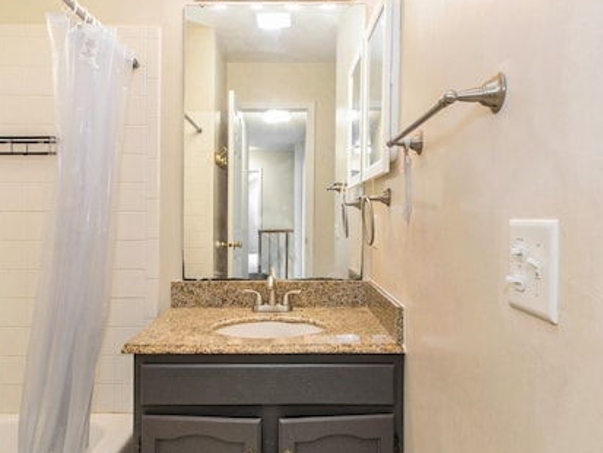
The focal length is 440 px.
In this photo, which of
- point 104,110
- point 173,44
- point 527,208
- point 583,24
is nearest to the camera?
point 583,24

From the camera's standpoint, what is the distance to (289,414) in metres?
1.32

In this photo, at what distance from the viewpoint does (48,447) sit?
4.70 ft

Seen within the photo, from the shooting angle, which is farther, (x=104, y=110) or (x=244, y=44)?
(x=244, y=44)

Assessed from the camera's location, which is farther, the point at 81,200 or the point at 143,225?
the point at 143,225

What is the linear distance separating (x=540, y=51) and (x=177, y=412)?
128 centimetres

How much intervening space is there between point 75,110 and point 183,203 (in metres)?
0.53

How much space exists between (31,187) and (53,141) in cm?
21

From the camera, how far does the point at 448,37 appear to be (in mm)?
904

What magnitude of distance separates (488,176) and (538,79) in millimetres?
189

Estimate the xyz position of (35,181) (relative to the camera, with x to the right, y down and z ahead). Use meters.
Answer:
(-1.07, -0.18, 1.79)

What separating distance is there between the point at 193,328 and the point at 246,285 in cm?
36

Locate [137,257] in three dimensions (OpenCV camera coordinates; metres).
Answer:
(-0.66, 0.13, 1.80)

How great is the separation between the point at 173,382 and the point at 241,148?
3.18ft

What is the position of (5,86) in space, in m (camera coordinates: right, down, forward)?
(-1.18, -0.56, 1.78)

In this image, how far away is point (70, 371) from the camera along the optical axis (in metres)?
1.49

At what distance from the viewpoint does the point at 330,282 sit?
184cm

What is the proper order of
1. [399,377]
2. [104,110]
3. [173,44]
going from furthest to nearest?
1. [173,44]
2. [104,110]
3. [399,377]

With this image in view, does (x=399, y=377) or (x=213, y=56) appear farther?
(x=213, y=56)

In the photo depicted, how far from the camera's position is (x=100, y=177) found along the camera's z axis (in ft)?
5.06

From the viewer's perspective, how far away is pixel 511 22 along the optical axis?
645 millimetres

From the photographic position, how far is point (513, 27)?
64 centimetres

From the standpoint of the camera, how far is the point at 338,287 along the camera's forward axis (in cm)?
184
